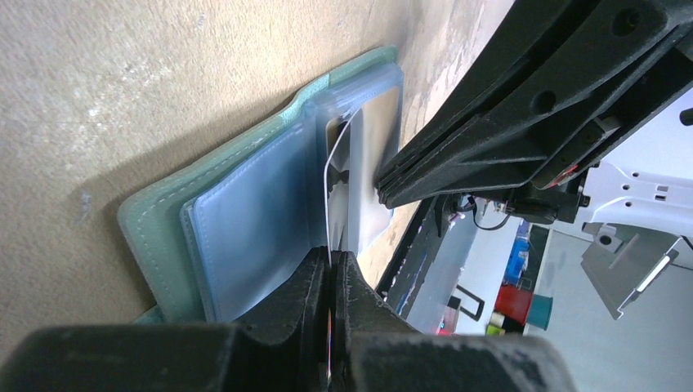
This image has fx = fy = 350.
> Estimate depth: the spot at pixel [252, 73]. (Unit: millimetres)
114 millimetres
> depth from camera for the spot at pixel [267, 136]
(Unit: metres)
0.125 metres
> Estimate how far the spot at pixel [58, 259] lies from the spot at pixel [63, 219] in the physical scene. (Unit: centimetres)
1.0 centimetres
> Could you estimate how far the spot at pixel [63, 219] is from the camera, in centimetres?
7.8 centimetres
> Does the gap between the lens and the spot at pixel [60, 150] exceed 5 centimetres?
yes
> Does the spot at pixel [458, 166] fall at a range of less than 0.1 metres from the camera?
no
